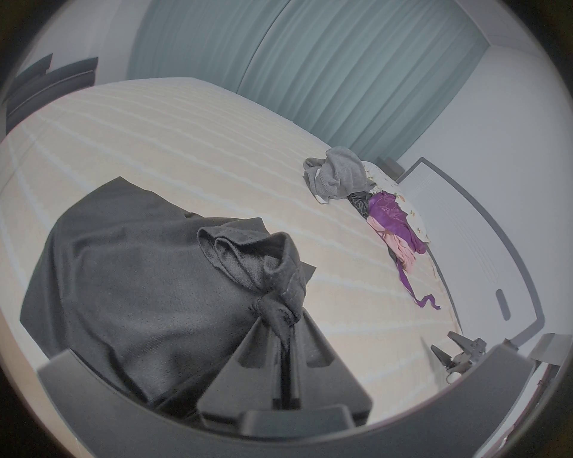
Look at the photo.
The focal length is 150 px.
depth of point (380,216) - 17.7in
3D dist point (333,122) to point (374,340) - 62.3in
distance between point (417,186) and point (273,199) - 50.8in
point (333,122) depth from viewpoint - 48.1in
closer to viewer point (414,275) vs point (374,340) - point (374,340)
